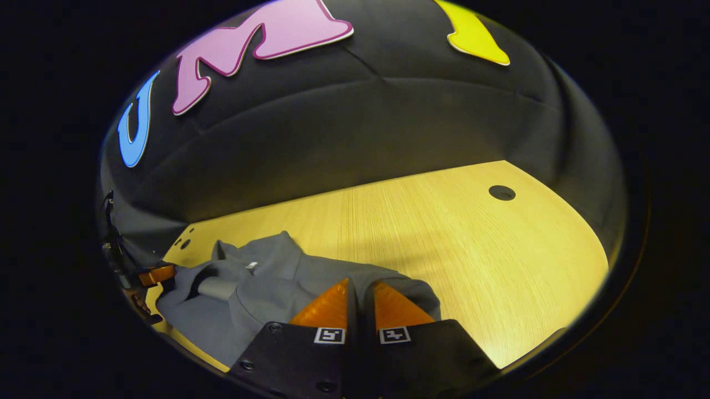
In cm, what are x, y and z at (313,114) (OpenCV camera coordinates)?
(-6.6, -15.7, 23.8)

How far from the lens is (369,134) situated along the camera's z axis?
0.277m

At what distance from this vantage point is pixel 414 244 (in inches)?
8.38

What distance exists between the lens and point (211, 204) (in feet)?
1.189

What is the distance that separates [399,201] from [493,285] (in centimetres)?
21.0

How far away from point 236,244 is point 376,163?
346mm

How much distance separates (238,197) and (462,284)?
1.503 ft

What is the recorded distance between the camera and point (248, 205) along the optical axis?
383mm

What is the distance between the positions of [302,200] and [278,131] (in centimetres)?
18.0

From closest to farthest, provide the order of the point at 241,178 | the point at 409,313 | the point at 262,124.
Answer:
the point at 409,313
the point at 262,124
the point at 241,178

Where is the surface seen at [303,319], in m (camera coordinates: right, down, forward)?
(-0.030, 0.074, 0.078)

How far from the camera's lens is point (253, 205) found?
38.3 centimetres

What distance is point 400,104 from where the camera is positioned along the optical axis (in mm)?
234

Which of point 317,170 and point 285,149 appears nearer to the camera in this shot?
point 285,149

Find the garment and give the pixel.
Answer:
(260, 288)

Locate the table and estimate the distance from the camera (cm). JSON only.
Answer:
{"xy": [471, 249], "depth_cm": 17.6}

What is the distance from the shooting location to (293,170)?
320 mm

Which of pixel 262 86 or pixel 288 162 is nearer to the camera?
pixel 262 86

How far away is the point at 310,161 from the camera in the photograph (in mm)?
308
